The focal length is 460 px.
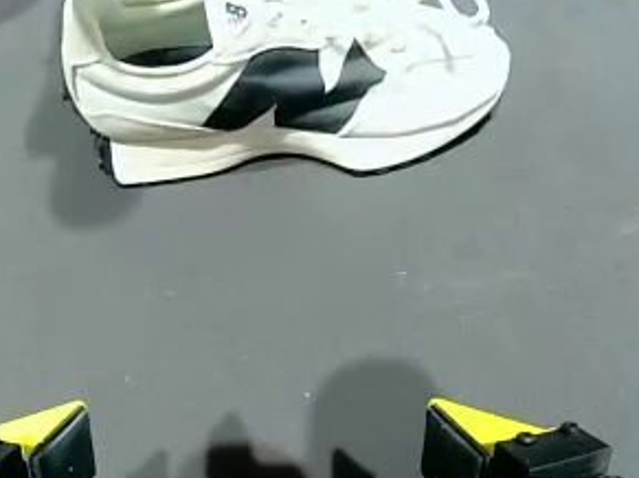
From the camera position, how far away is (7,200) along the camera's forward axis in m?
0.278

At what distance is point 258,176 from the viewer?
11.55 inches

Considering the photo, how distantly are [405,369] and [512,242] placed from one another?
0.357ft

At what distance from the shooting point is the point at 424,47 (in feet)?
0.863

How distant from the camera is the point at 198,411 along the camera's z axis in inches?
8.96

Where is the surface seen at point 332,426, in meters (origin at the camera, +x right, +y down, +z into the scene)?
(0.009, 0.097, 0.228)

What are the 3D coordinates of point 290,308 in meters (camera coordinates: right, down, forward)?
(-0.016, 0.038, 0.256)

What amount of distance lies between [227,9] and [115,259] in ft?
0.531

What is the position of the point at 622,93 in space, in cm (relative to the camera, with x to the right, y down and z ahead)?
(28.8, -13.4, 35.4)

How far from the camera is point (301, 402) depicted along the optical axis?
233 millimetres

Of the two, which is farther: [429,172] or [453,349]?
[429,172]

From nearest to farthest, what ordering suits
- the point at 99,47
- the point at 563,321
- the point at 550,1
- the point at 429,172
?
the point at 99,47, the point at 563,321, the point at 429,172, the point at 550,1

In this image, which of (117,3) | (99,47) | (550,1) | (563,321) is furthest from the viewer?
(550,1)

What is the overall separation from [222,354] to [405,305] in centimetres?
10.5

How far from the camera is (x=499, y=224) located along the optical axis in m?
0.285

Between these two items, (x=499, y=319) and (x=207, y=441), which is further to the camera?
(x=499, y=319)

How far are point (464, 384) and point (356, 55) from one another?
191 millimetres

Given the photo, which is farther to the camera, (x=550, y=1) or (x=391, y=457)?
(x=550, y=1)

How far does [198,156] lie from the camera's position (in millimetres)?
279

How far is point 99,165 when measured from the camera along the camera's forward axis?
0.961 feet

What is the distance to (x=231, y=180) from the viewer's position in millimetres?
291

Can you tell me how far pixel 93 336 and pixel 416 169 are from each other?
0.742 feet

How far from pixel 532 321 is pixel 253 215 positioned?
0.597ft
